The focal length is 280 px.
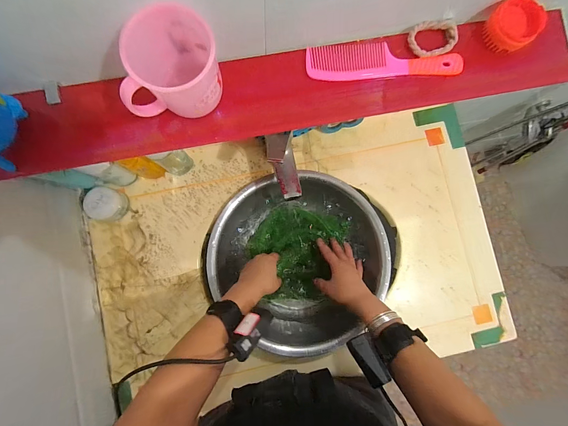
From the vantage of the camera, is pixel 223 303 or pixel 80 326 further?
pixel 80 326

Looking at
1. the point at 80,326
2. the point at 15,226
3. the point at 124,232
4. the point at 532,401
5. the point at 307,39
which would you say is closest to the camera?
the point at 307,39

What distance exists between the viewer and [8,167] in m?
0.314

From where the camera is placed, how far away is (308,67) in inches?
13.71

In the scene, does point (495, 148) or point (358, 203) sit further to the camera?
point (495, 148)

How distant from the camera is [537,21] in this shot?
34.1 cm

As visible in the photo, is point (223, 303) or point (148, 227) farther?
point (148, 227)

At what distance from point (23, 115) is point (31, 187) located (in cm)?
19.2

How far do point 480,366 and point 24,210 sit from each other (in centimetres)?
174.3

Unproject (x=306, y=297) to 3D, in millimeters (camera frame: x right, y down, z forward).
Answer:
(48, 181, 597)

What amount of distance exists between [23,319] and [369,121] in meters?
0.663

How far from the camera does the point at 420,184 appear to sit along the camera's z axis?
23.16 inches

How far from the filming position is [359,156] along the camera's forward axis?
23.11 inches

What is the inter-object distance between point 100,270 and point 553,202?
66.16 inches

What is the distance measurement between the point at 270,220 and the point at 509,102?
0.895m

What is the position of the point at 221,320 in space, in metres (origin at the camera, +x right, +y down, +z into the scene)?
(-0.089, 0.153, 0.394)

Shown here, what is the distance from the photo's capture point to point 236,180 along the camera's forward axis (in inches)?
22.48

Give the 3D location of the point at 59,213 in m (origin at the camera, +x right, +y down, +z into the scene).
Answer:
(-0.400, 0.001, 0.496)

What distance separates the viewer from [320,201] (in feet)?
1.996

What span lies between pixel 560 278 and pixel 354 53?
1669 millimetres

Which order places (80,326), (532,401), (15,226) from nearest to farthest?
(15,226) → (80,326) → (532,401)

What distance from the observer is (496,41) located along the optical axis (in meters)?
0.355

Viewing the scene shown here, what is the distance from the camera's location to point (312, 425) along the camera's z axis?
1.171ft
